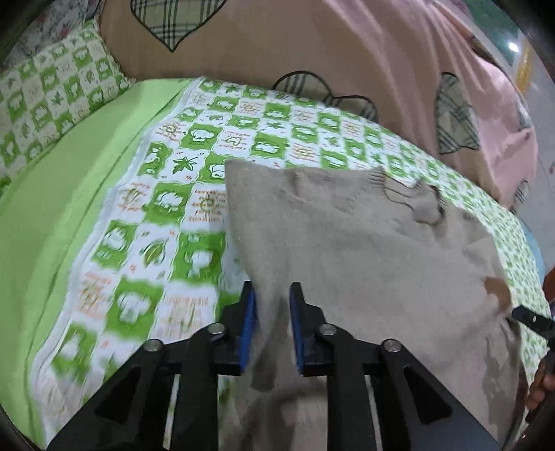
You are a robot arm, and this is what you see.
**Of the two, the surface at column 452, row 190 and the small beige sweater located at column 364, row 243, which one is farther back?**
The surface at column 452, row 190

**Which of these two is further from the camera: the surface at column 436, row 179, the green-and-white patterned bed sheet located at column 167, row 215?**
The surface at column 436, row 179

**Out of the surface at column 214, row 76 and the surface at column 231, row 415, which is closer in?**
The surface at column 231, row 415

